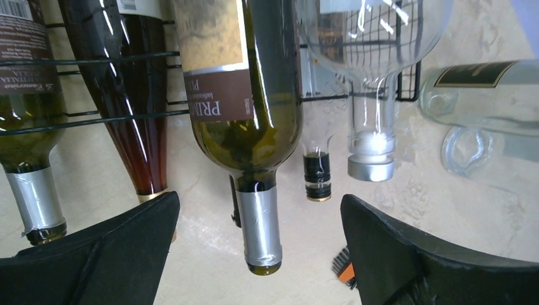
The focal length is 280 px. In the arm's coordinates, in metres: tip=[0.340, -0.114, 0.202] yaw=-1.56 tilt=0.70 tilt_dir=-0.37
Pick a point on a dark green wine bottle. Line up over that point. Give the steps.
Dark green wine bottle: at (236, 37)
Where the gripper would land: (245, 180)
Gap right in the picture ≈ -0.009 m
Gap up in the picture ≈ 0.084 m
Picture right, in the arm's axes = (cos(yaw), sin(yaw)) = (cos(-1.56), sin(-1.56)) = (0.011, -1.000)
Picture up, in the arm's axes = (-sin(yaw), cos(yaw)) = (1.000, 0.011)
Move = gap right * picture right + gap up * picture up = -0.009 * (0.011, -1.000) + 0.084 * (1.000, 0.011) = (0.084, 0.010) m
Target = tip + move = (0.340, -0.114) + (0.084, 0.010) = (0.424, -0.104) m
Length of the move = sqrt(0.084^2 + 0.010^2) = 0.085 m
Lined up to begin with (within 0.02 m)? 0.085 >= 0.02, so no
